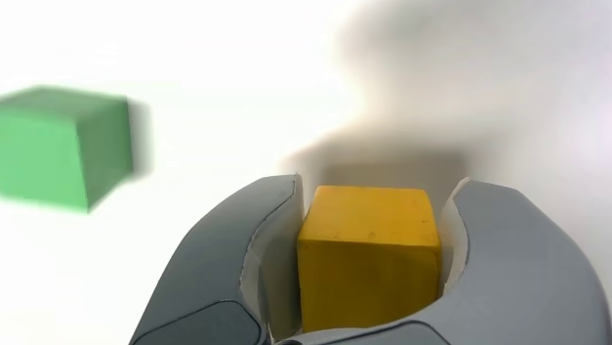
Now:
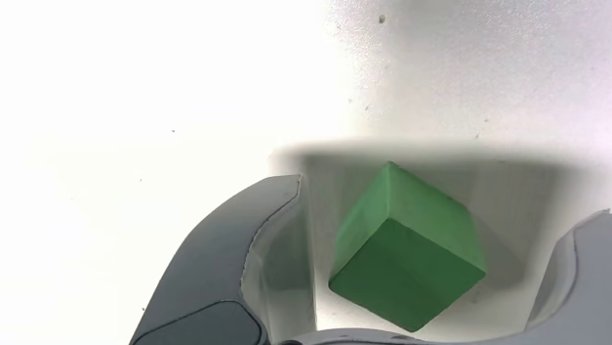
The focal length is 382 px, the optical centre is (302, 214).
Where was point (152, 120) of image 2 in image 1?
out of view
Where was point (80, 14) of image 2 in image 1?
out of view
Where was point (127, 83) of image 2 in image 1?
out of view
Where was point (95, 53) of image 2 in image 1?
out of view
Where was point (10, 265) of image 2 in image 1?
out of view
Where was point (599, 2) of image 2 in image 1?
out of view
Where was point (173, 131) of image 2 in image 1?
out of view
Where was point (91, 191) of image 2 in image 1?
out of view
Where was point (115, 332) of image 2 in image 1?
out of view
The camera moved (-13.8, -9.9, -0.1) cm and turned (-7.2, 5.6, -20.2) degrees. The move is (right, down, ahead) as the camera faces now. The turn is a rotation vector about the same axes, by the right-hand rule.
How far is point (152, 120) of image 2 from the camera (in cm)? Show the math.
Match in image 1: out of view, so can't triangulate
Estimated depth ≈ 16.1 cm
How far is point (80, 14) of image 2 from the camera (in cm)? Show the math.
Match in image 1: out of view, so can't triangulate
Estimated depth ≈ 14.1 cm
